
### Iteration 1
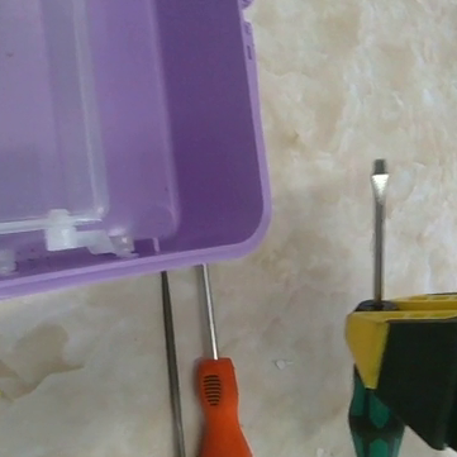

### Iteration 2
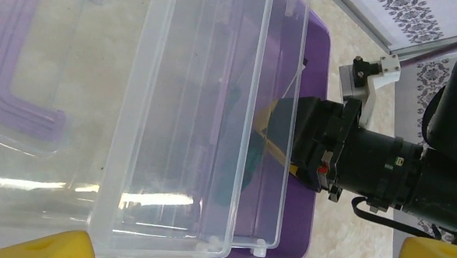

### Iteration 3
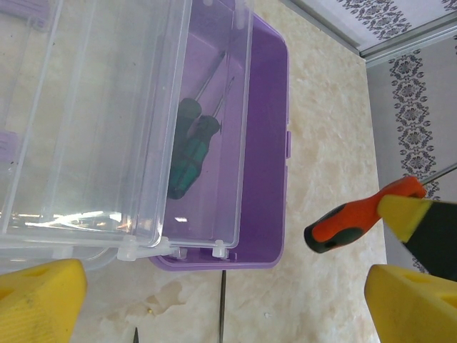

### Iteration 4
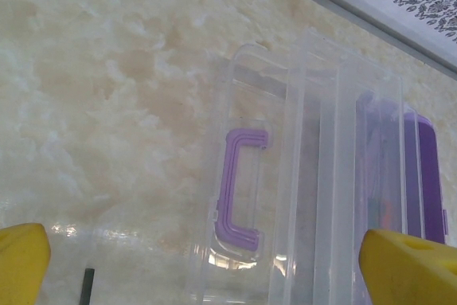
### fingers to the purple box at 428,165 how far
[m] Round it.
0.44 m.

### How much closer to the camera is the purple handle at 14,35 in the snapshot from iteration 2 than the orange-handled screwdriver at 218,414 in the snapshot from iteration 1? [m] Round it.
0.07 m.

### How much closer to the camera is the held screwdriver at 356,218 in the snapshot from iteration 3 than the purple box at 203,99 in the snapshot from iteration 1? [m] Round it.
0.04 m.

